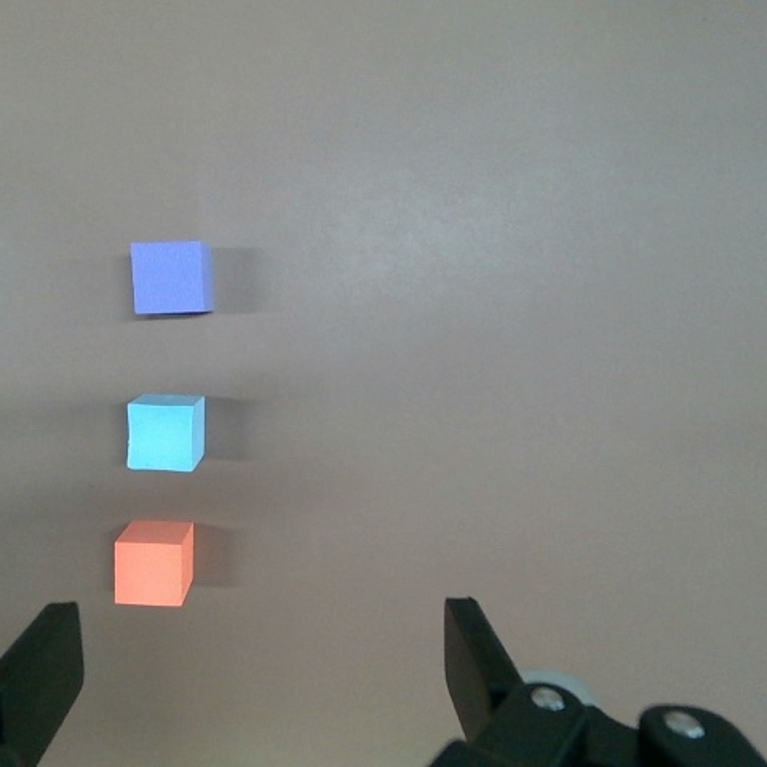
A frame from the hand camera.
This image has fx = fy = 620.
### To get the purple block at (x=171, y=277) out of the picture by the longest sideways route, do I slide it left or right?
right

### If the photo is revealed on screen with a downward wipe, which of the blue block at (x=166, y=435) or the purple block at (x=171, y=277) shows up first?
the purple block

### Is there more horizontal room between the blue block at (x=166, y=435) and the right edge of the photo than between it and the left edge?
yes

